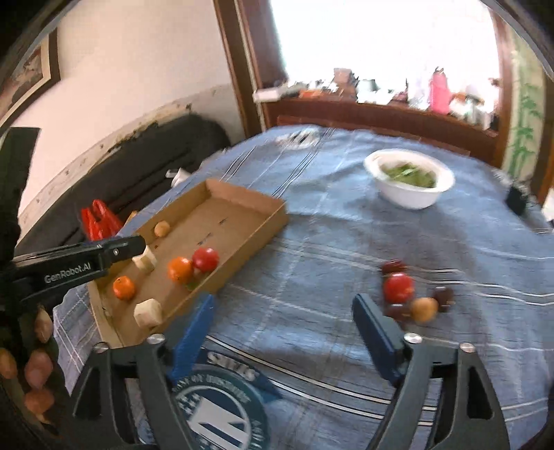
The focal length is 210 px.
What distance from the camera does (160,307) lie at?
22.0 cm

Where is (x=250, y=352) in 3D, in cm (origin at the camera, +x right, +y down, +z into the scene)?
(-3.0, 10.7, 17.8)

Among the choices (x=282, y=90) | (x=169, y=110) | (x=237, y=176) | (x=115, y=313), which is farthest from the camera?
(x=169, y=110)

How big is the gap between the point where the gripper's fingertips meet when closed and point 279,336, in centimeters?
8.2

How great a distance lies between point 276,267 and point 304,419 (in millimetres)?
172

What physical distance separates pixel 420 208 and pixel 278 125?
1.04m

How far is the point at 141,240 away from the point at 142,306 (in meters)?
0.10

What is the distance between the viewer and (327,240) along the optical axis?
270mm

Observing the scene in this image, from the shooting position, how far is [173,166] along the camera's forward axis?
3.456 ft

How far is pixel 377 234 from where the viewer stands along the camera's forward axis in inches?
10.29

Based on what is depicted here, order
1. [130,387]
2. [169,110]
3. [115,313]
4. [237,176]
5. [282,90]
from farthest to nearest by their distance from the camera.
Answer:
[169,110], [282,90], [237,176], [115,313], [130,387]

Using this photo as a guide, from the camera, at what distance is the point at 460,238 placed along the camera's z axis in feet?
0.75

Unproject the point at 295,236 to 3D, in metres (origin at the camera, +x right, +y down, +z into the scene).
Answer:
(0.018, -0.003, 0.288)

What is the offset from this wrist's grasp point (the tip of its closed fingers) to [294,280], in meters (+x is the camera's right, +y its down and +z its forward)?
(0.012, 0.011, 0.106)

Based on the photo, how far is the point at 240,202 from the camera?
36.0cm

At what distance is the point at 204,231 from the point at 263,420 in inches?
10.87

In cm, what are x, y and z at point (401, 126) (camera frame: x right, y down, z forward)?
(43.5, -40.9, 61.1)

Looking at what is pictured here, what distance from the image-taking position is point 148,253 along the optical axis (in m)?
0.27

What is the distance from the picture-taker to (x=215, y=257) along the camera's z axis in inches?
9.89

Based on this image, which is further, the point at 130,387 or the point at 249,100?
the point at 249,100

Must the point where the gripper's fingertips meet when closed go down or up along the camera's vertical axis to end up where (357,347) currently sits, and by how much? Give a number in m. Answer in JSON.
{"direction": "down", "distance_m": 0.062}

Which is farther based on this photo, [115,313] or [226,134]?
[226,134]

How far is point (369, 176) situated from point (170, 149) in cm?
111.7

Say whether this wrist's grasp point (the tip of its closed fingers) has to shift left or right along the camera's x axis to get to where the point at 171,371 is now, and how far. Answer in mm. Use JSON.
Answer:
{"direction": "left", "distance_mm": 41}

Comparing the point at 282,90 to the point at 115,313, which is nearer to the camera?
the point at 115,313

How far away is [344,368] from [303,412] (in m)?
0.05

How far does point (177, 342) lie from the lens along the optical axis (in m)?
0.07
